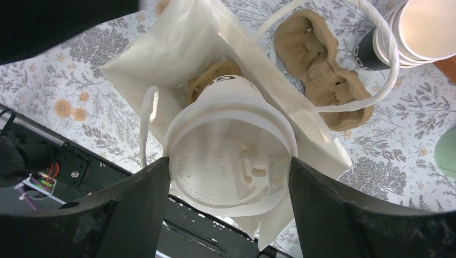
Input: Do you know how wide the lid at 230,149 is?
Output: 7.6 centimeters, roughly.
